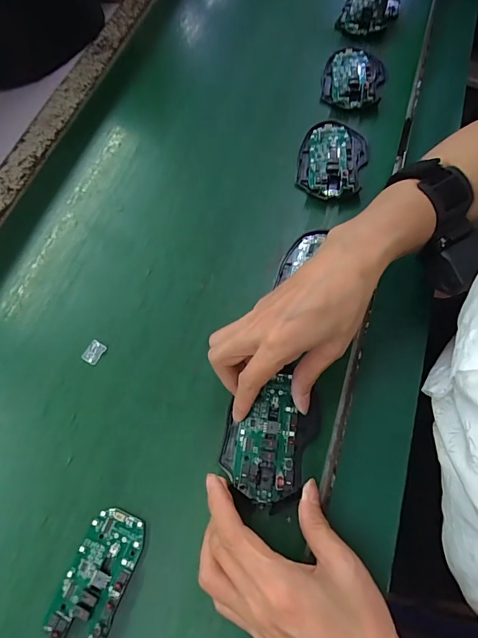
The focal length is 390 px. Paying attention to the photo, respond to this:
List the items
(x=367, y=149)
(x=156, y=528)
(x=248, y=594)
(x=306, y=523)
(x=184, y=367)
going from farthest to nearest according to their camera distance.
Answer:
1. (x=367, y=149)
2. (x=184, y=367)
3. (x=156, y=528)
4. (x=306, y=523)
5. (x=248, y=594)

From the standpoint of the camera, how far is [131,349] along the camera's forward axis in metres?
0.362

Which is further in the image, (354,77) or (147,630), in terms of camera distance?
(354,77)

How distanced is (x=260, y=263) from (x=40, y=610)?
1.085ft

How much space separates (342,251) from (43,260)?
11.93 inches

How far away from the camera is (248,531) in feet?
0.804

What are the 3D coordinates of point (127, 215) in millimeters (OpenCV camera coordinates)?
(-123, -114, 429)

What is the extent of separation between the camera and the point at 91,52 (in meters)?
0.535

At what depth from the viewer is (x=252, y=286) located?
0.378 meters

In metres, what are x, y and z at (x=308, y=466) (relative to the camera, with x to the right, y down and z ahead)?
(0.055, 0.116, 0.307)

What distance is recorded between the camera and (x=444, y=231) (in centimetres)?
29.9

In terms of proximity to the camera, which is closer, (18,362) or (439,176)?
(439,176)

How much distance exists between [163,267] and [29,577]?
27.9 cm

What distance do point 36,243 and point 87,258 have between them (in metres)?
0.060

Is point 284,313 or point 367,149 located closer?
point 284,313

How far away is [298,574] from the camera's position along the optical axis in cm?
22.9

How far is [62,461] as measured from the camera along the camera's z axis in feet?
1.064

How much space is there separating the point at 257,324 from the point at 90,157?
0.324 meters

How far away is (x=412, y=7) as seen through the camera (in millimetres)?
521

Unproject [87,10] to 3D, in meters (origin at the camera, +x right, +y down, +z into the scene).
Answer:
(-0.202, -0.412, 0.522)

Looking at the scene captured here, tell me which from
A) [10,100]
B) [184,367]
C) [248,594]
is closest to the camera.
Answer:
[248,594]

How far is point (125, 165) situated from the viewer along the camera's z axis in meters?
0.453

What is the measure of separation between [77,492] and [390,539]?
24.1cm
